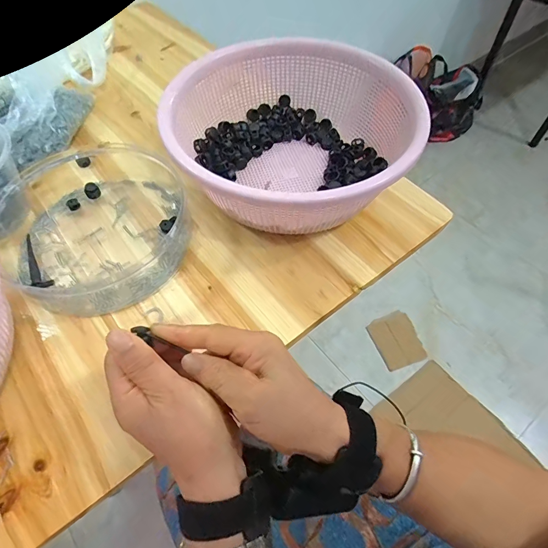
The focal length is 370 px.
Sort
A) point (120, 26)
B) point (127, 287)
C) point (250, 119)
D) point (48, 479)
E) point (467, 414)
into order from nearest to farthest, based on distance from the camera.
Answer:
point (48, 479) < point (127, 287) < point (250, 119) < point (120, 26) < point (467, 414)

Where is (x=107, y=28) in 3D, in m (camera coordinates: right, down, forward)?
(-0.281, -0.414, 0.616)

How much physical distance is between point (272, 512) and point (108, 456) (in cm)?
14.7

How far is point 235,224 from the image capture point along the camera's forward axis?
43.4 centimetres

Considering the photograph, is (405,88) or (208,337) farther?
(405,88)

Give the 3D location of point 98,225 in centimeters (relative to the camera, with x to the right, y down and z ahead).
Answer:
(-20.7, -5.7, 43.1)

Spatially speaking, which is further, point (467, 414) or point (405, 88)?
point (467, 414)

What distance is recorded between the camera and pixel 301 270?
15.60 inches

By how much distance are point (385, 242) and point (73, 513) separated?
0.383 metres

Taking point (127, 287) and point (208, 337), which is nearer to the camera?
point (208, 337)

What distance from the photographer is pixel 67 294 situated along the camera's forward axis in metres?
0.377

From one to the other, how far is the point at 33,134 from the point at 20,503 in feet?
1.378

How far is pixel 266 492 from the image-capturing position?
0.848 ft

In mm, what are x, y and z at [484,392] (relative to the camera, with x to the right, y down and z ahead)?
(719, 405, 1251)

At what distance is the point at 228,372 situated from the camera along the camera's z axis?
246 millimetres

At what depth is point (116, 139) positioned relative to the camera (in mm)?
519

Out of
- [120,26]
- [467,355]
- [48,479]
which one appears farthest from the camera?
[467,355]

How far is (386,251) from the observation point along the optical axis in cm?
41.2

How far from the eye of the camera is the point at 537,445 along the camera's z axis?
1203 mm

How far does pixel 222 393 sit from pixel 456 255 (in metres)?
1.293

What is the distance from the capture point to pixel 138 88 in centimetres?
58.6

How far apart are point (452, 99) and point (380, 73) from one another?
1.467 metres

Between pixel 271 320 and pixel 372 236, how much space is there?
0.523 ft
